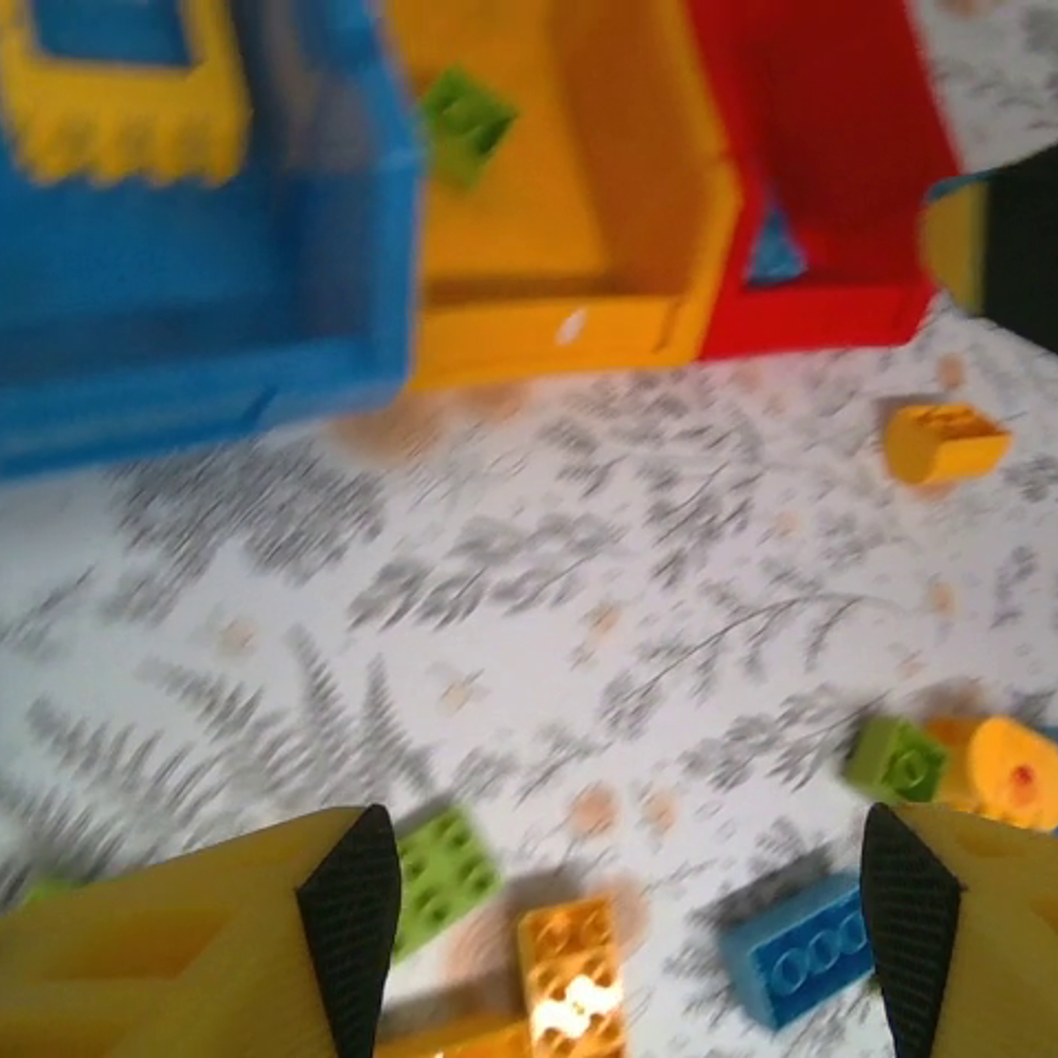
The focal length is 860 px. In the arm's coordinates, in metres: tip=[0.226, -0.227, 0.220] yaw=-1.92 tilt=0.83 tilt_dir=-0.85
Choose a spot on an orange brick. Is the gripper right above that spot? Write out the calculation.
Orange brick: pixel (571, 970)
Going straight down, the gripper lands at: (328, 785)
Offset right in the picture ≈ 0.077 m
Offset up in the picture ≈ -0.059 m
Picture right, in the arm's axes = (cos(yaw), sin(yaw)) = (cos(-1.92), sin(-1.92)) = (-0.342, -0.940)
Picture up, in the arm's axes = (-sin(yaw), cos(yaw)) = (0.940, -0.342)
Move = offset right × picture right + offset up × picture up = 0.077 × (-0.342, -0.940) + (-0.059) × (0.940, -0.342) = (-0.082, -0.052) m
New position = tip + move = (0.226, -0.227) + (-0.082, -0.052) = (0.144, -0.279) m
Distance to move = √((-0.082)² + (-0.052)²) = 0.097 m
Lined up (within 0.02 m)? 0.097 ≥ 0.02, so no
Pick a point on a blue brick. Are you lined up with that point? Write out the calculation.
Blue brick: pixel (799, 951)
Going straight down, the gripper lands at: (328, 785)
Offset right in the picture ≈ 0.165 m
Offset up in the picture ≈ -0.062 m
Picture right, in the arm's axes = (cos(yaw), sin(yaw)) = (cos(-1.92), sin(-1.92)) = (-0.342, -0.940)
Picture up, in the arm's axes = (-sin(yaw), cos(yaw)) = (0.940, -0.342)
Move = offset right × picture right + offset up × picture up = 0.165 × (-0.342, -0.940) + (-0.062) × (0.940, -0.342) = (-0.115, -0.134) m
New position = tip + move = (0.226, -0.227) + (-0.115, -0.134) = (0.111, -0.361) m
Distance to move = √((-0.115)² + (-0.134)²) = 0.177 m
Lined up (within 0.02 m)? 0.177 ≥ 0.02, so no
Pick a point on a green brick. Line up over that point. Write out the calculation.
Green brick: pixel (441, 869)
Going straight down, the gripper lands at: (328, 785)
Offset right in the picture ≈ 0.035 m
Offset up in the picture ≈ -0.027 m
Picture right, in the arm's axes = (cos(yaw), sin(yaw)) = (cos(-1.92), sin(-1.92)) = (-0.342, -0.940)
Picture up, in the arm's axes = (-sin(yaw), cos(yaw)) = (0.940, -0.342)
Move = offset right × picture right + offset up × picture up = 0.035 × (-0.342, -0.940) + (-0.027) × (0.940, -0.342) = (-0.037, -0.024) m
New position = tip + move = (0.226, -0.227) + (-0.037, -0.024) = (0.189, -0.251) m
Distance to move = √((-0.037)² + (-0.024)²) = 0.044 m
Lined up already (within 0.02 m)? 0.044 ≥ 0.02, so no
